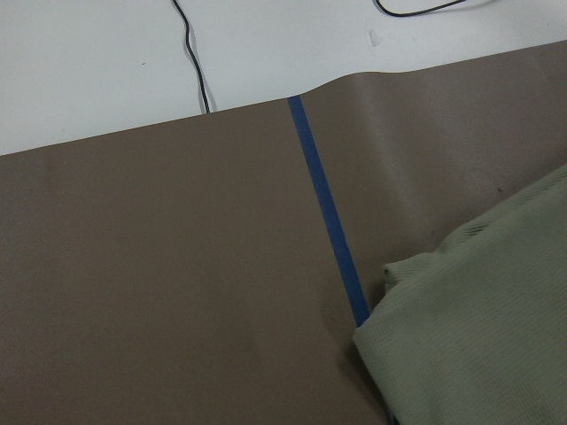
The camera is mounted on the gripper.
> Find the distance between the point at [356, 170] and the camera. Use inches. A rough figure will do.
12 inches
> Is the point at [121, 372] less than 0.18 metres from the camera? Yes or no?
no
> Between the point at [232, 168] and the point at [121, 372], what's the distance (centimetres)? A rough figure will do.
15 centimetres
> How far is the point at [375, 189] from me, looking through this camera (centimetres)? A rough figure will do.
29 centimetres
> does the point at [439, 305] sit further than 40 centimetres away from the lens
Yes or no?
no
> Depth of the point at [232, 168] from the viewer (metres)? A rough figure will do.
0.30 metres
